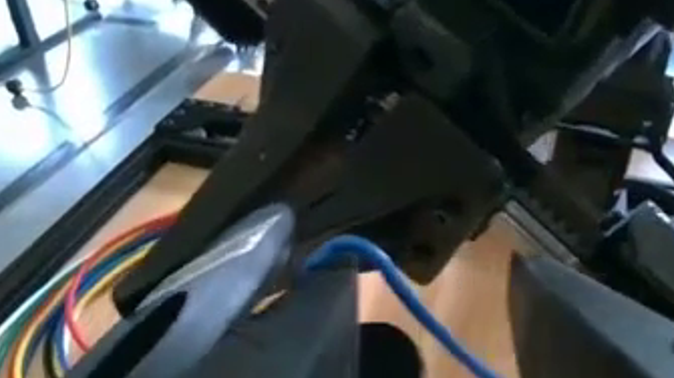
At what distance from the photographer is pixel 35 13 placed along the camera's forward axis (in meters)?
3.013

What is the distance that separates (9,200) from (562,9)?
216.5cm

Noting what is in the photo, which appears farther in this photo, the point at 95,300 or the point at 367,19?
the point at 95,300

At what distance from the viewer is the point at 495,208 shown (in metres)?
0.162

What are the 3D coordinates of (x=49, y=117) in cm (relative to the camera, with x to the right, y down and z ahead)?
(-106.7, -26.7, 244.4)

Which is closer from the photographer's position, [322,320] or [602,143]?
[322,320]

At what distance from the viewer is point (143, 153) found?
0.590 meters

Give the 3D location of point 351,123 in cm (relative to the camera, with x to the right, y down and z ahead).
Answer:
(0.4, -1.7, 17.0)

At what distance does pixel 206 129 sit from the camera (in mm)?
620

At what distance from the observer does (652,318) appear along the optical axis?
0.248 feet

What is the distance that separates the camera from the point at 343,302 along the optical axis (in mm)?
86

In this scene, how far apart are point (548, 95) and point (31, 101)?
8.859 feet

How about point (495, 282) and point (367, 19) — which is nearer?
point (367, 19)

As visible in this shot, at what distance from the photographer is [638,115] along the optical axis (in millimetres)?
435

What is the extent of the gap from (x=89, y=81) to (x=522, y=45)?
276.6cm

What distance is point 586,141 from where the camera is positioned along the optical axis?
1.526ft

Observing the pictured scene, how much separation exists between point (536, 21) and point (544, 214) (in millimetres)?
49
